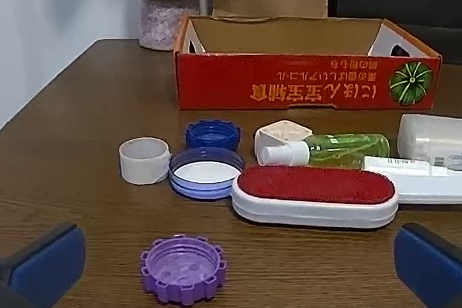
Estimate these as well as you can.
**After rotating the image 180 degrees, does the purple lid appear to the left of the green spray bottle located at 328,148?**
no

**From the camera's viewpoint, would 'go left of the green spray bottle located at 328,148' be a good hint for finding the purple lid?**
yes

**Would the centre of the photo get closer to the red cardboard box located at 308,80 if the red cardboard box located at 308,80 were nudged slightly leftward?**
yes

**Which side edge, right or left, could the white cup-shaped cap located at 145,158 reach only after the longer sideways trip?**
right

**If someone viewed this photo upside down, would the purple lid look higher than the white cup-shaped cap located at 145,158 to them?**
yes

**After exchanging the two side halves of this picture, would the left half contain the part of the red cardboard box located at 308,80?**
yes

